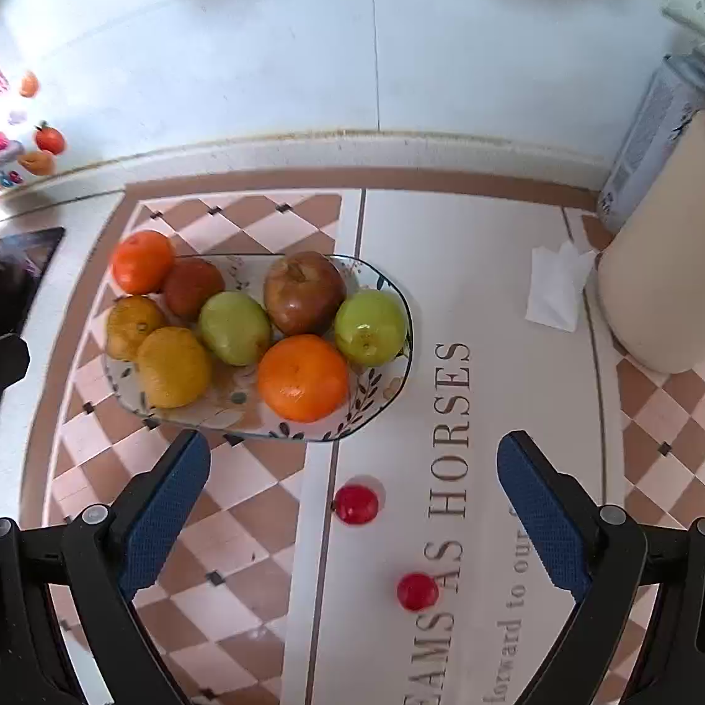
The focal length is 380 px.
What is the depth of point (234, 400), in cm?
29.2
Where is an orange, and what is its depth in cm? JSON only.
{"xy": [302, 377], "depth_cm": 24.8}
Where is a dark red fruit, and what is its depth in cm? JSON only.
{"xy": [191, 287], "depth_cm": 28.9}
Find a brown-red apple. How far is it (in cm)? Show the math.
Position in the image: (304, 292)
Opposite edges: (262, 295), (347, 291)
Apparent size = √((347 - 262)² + (295 - 291)²) = 85 px
Physical size ≈ 6.2 cm
Depth = focal length · physical size / apparent size = 380 · 6.2 / 85 = 27.7 cm
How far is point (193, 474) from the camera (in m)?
0.101
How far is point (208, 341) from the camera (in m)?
0.274
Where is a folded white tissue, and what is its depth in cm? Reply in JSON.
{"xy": [555, 285], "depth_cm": 30.7}
